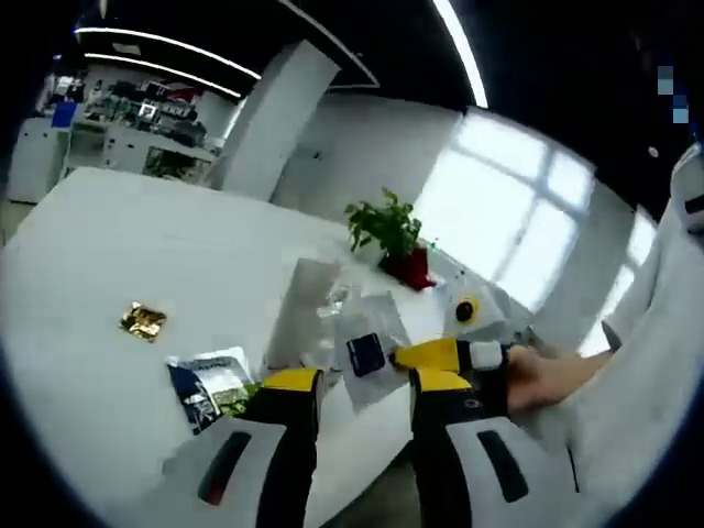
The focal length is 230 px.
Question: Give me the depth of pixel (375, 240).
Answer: Roughly 1.053 metres.

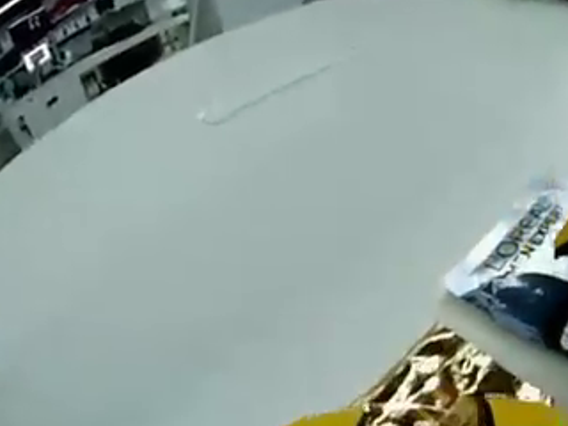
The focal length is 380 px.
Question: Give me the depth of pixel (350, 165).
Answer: Roughly 0.268 metres.

